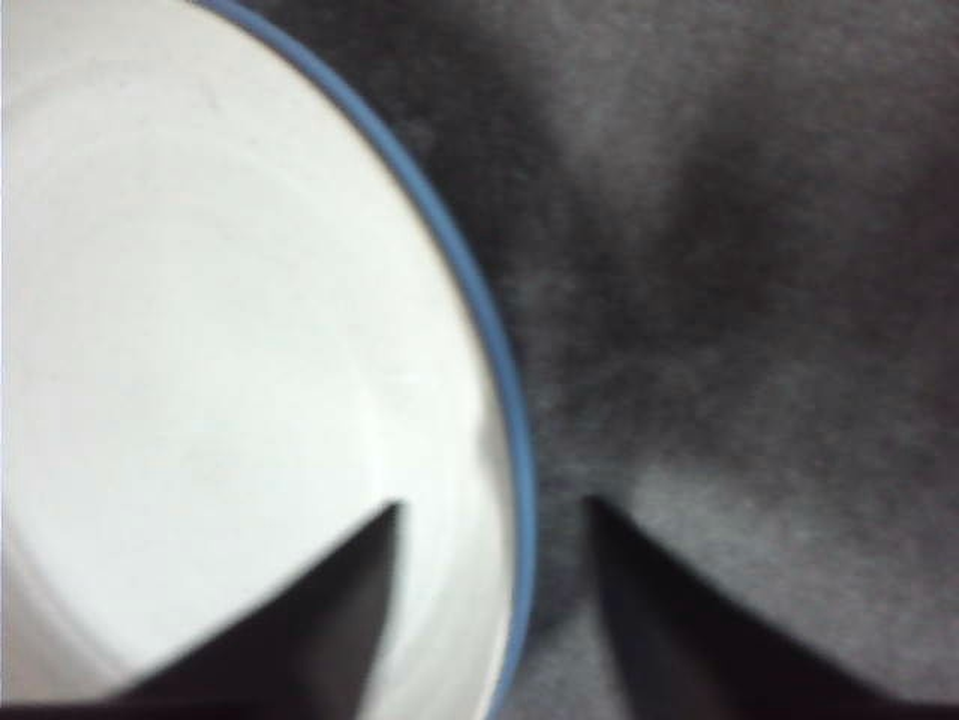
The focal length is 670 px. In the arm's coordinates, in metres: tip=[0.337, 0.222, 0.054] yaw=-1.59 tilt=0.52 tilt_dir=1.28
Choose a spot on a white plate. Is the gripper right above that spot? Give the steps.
White plate: pixel (255, 345)
Going straight down, the gripper lands at: (517, 502)
Error right in the picture ≈ -0.066 m
Error up in the picture ≈ 0.024 m
Picture right, in the arm's axes = (cos(yaw), sin(yaw)) = (cos(-1.59), sin(-1.59)) = (-0.019, -1.000)
Picture up, in the arm's axes = (-sin(yaw), cos(yaw)) = (1.000, -0.019)
Move = error right · picture right + error up · picture up = -0.066 · (-0.019, -1.000) + 0.024 · (1.000, -0.019) = (0.025, 0.066) m
Target = tip + move = (0.337, 0.222) + (0.025, 0.066) = (0.362, 0.288) m
Length of the move = √(0.025² + 0.066²) = 0.071 m
Lined up (within 0.02 m)? 0.071 ≥ 0.02, so no
